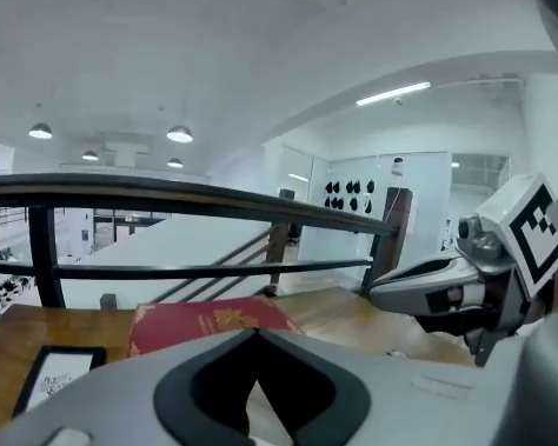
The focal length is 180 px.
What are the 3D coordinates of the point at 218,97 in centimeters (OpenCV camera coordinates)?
(-107.9, -245.6, 297.0)

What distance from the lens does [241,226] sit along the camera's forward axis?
2.086 m

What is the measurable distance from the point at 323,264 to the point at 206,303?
21.06 inches

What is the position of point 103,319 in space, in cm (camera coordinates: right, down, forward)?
(-33.9, 18.0, 21.3)

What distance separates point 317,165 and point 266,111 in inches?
70.59

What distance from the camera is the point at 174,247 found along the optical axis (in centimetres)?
163.7

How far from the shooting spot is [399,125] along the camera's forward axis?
278.2 centimetres

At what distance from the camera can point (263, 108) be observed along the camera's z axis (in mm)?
2694

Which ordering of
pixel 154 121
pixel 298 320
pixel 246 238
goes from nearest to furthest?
pixel 298 320, pixel 246 238, pixel 154 121

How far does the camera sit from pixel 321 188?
4.183 metres

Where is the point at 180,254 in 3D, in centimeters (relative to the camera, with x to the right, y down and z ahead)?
(-103.1, 32.0, 166.7)

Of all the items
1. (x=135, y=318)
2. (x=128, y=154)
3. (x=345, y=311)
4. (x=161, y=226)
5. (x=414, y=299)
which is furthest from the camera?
(x=128, y=154)

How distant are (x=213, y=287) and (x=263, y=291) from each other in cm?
63.4

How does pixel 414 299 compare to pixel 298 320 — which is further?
pixel 298 320

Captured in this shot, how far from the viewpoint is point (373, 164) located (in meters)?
3.361

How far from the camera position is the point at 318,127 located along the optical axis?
3.733 m

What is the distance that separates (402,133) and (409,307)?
386.7 centimetres

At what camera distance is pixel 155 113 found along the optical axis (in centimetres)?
314.1

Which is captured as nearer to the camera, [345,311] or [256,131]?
[345,311]

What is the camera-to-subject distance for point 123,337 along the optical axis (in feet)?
0.646

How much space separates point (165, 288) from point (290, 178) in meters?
3.114

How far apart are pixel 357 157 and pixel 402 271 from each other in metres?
4.029

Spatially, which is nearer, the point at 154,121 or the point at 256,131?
the point at 256,131
